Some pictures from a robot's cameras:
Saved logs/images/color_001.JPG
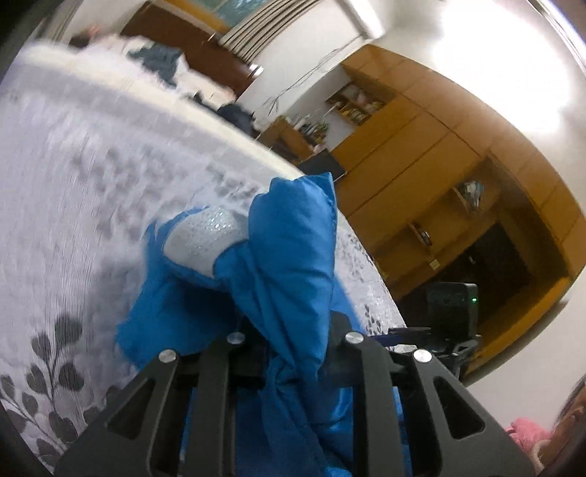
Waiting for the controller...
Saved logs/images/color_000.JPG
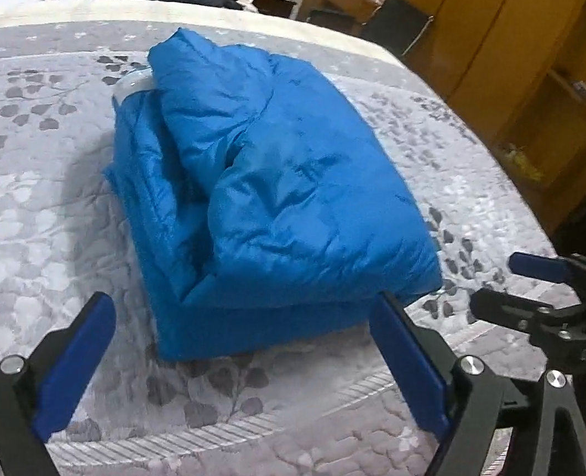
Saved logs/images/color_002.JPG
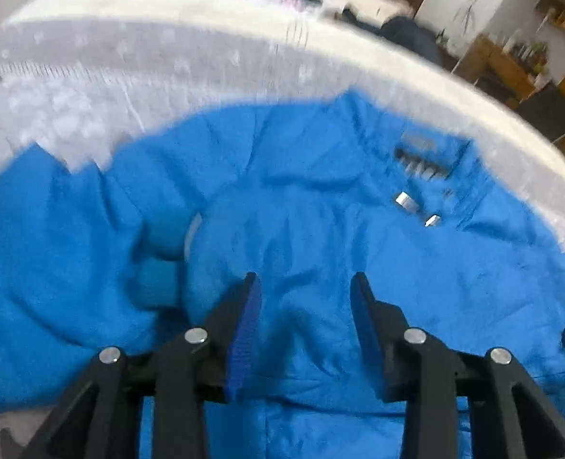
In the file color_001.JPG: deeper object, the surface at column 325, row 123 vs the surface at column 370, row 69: The surface at column 325, row 123
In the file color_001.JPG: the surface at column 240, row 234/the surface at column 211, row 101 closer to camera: The surface at column 240, row 234
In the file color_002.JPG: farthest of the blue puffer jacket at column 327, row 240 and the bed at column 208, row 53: The bed
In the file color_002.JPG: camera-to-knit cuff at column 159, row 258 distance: 0.15 meters
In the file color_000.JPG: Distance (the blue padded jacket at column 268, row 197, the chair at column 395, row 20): 2.01 meters
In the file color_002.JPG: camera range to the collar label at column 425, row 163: 0.26 meters
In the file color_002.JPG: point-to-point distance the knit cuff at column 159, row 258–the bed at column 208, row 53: 0.28 meters
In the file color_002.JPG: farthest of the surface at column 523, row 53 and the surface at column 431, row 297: The surface at column 523, row 53
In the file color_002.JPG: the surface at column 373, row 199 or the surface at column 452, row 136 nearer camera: The surface at column 373, row 199
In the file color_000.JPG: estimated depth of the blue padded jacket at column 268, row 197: 0.17 meters
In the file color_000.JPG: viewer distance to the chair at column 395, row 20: 1.63 meters
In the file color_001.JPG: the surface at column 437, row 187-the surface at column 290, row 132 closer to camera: The surface at column 437, row 187
